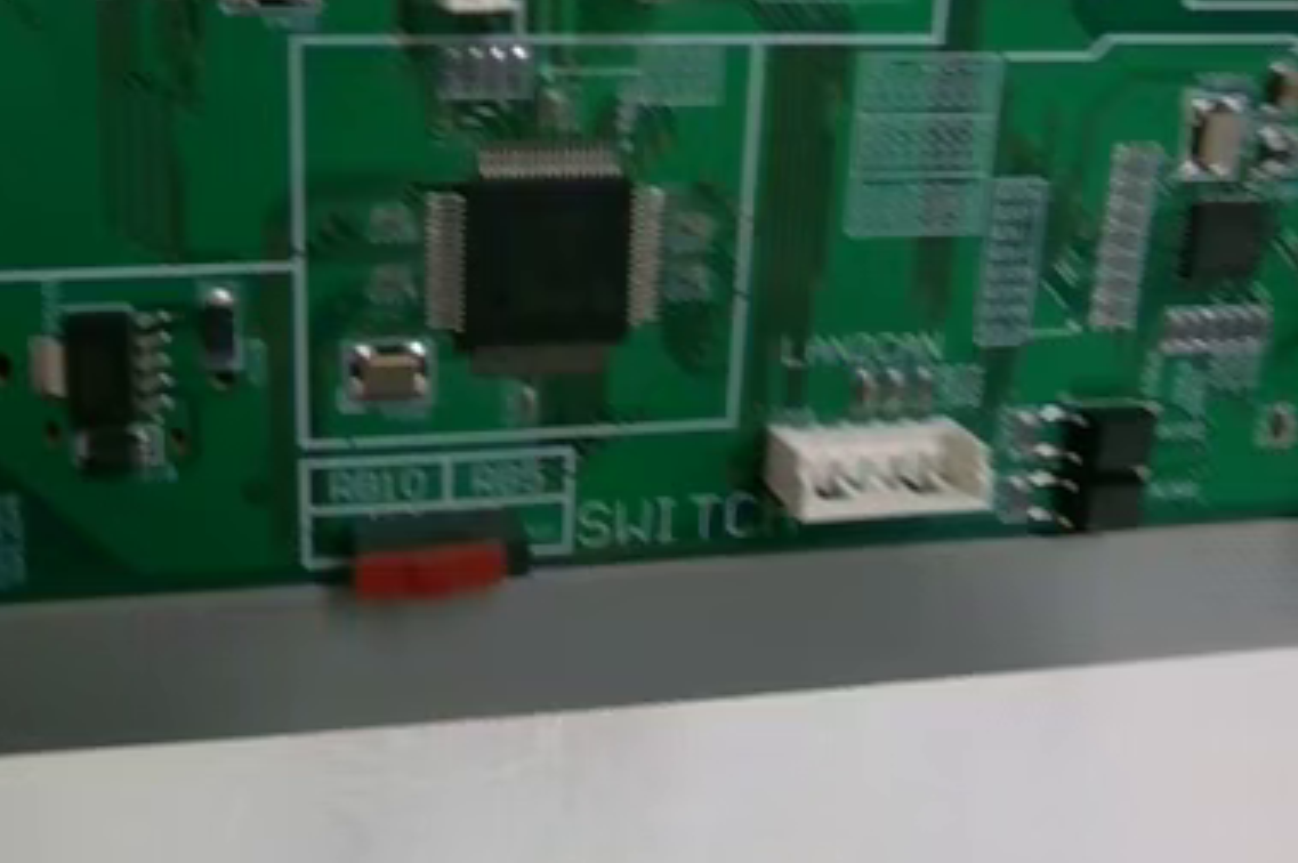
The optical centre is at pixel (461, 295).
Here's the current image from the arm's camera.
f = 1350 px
position of the small white connector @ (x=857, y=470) wrt camera, x forward, y left, z up, units mm?
Answer:
(83, -24, -11)
